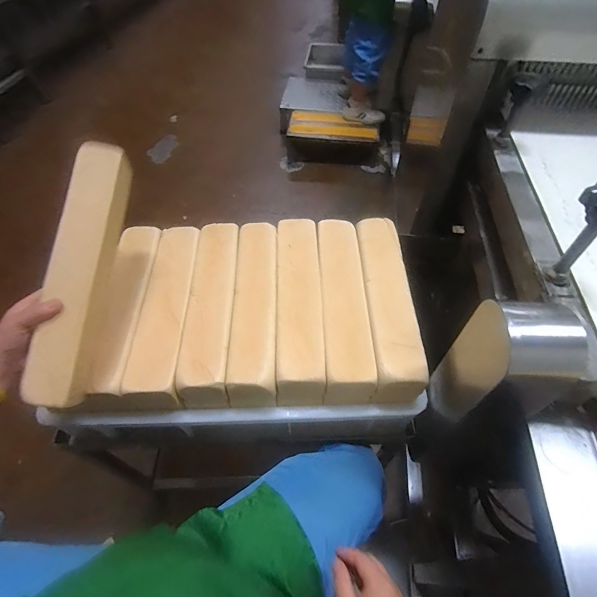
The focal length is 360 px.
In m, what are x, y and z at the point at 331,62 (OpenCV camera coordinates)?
(0.204, -1.453, 2.238)

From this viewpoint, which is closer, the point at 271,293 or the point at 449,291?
the point at 271,293

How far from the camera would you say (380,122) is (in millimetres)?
1917

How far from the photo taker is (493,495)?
32.93 inches

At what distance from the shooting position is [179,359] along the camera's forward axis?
563mm

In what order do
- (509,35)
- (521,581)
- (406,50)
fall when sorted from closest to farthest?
(521,581) < (509,35) < (406,50)

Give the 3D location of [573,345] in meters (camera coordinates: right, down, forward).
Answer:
(0.281, 0.048, 0.373)

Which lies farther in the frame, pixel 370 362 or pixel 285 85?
pixel 285 85

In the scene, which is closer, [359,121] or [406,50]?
[406,50]

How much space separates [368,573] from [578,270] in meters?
0.445

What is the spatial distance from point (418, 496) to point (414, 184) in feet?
3.122

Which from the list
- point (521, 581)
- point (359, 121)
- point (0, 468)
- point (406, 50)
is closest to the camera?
point (521, 581)

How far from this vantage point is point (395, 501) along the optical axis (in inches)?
45.03

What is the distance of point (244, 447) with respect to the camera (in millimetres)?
1008

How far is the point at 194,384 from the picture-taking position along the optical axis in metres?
0.539

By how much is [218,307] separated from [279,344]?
12.8 centimetres

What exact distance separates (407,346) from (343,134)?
168.5 centimetres

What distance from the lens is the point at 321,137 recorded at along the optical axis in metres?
1.887

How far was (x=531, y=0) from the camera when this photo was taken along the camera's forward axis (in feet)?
1.739

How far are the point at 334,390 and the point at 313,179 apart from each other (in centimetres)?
172.1

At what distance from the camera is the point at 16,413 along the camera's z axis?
3.314 feet

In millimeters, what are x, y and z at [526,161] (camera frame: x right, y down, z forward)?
(379, -228, 606)

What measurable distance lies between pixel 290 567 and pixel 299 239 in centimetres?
52.0
